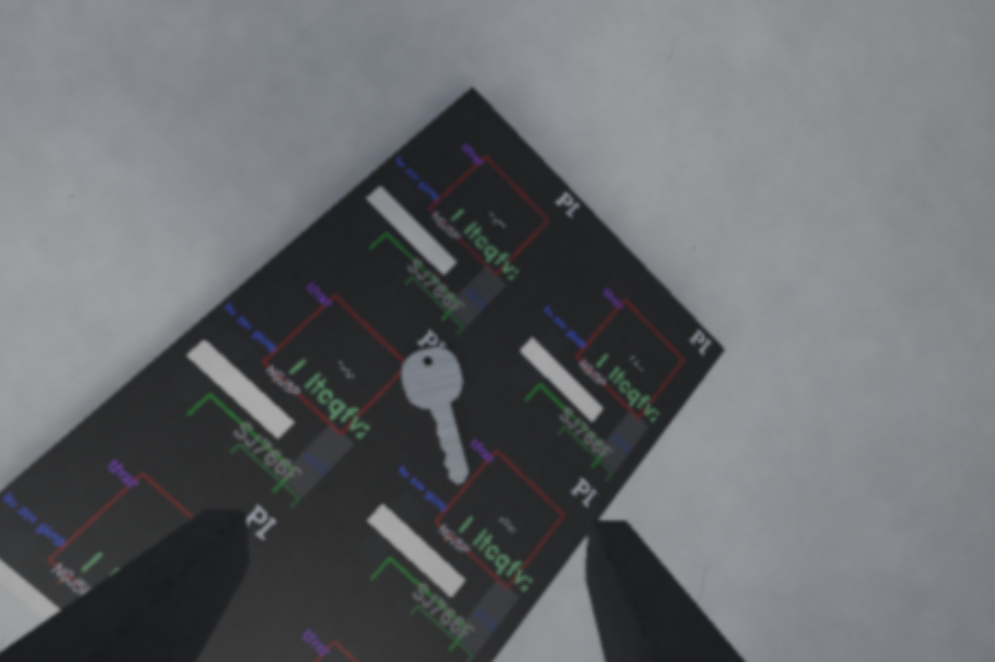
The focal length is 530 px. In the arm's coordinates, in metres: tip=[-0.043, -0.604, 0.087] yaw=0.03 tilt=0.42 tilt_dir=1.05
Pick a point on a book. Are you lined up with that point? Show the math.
Book: pixel (361, 464)
Going straight down, the gripper lands at: (387, 480)
Gap right in the image ≈ -0.009 m
Gap up in the image ≈ 0.006 m
Image right, in the arm's axes = (cos(yaw), sin(yaw)) = (cos(0.03), sin(0.03)) = (1.000, 0.030)
Image up, in the arm's axes = (-sin(yaw), cos(yaw)) = (-0.030, 1.000)
Move = gap right × image right + gap up × image up = -0.009 × (1.000, 0.030) + 0.006 × (-0.030, 1.000) = (-0.009, 0.006) m
Goal = tip + move = (-0.043, -0.604) + (-0.009, 0.006) = (-0.052, -0.598) m
Length of the move = √((-0.009)² + 0.006²) = 0.011 m
Lined up (within 0.02 m)? 0.011 < 0.02, so yes
